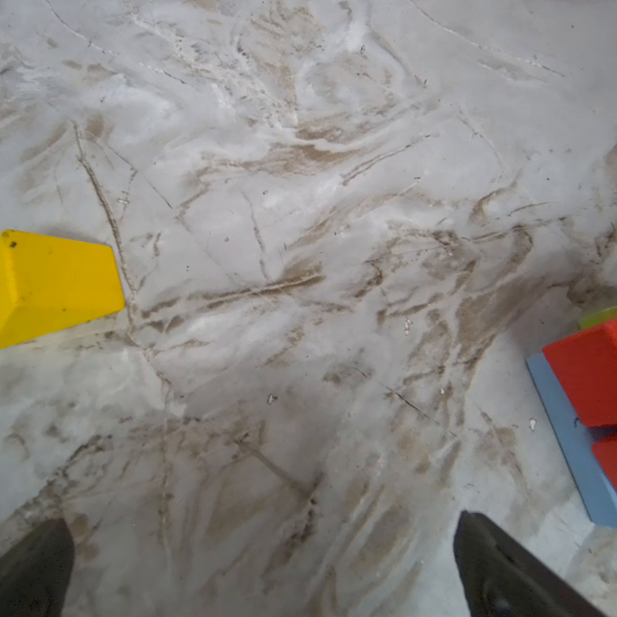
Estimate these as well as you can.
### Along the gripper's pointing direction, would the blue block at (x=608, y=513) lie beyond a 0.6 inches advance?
Yes.

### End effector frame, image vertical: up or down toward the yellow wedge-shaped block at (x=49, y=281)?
Needs to go up.

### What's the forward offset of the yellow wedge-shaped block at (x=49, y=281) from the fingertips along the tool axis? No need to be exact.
It's 3 inches.

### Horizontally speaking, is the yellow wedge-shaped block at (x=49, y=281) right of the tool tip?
No.

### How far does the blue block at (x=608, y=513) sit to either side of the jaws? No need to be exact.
Should be 5 inches to the right.

